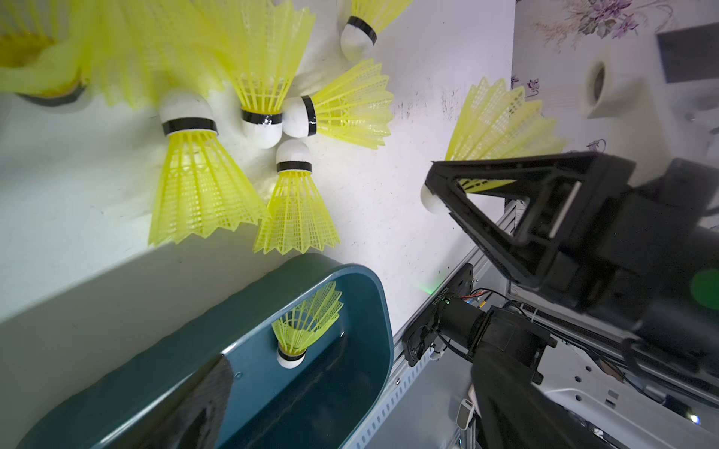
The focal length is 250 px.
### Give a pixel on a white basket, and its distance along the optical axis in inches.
I can't spot any white basket.

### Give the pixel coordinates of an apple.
The camera can't see the apple from here.

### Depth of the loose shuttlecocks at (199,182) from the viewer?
about 5.2 inches

